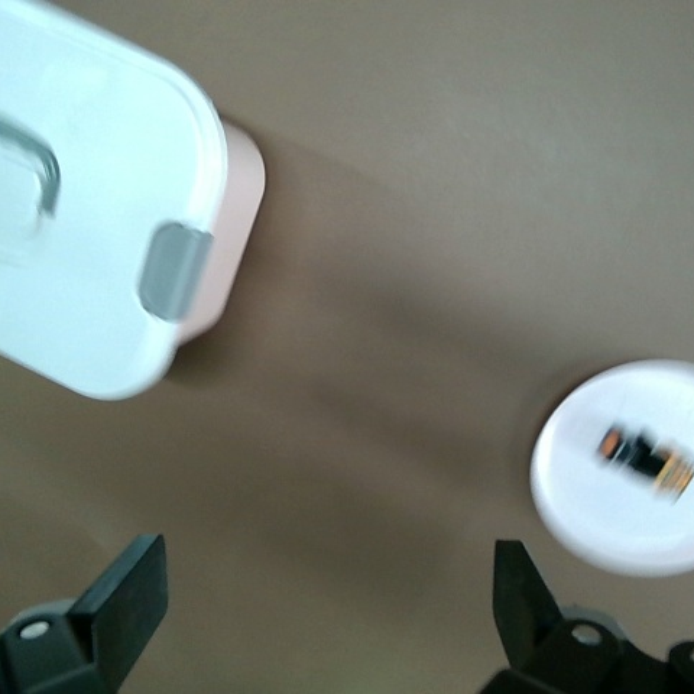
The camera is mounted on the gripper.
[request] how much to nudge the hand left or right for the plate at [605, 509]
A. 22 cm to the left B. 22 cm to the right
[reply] B. 22 cm to the right
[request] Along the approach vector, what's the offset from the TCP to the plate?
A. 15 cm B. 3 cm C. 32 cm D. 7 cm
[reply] C. 32 cm
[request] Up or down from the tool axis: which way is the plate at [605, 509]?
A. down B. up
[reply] A. down
